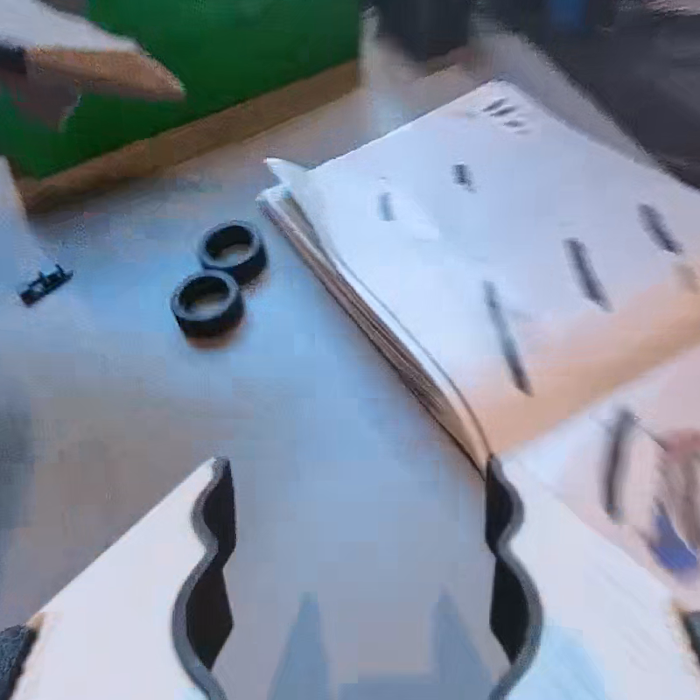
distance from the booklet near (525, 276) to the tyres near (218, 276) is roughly 18cm
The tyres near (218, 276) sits 46cm from the camera.
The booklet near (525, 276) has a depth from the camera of 40cm.
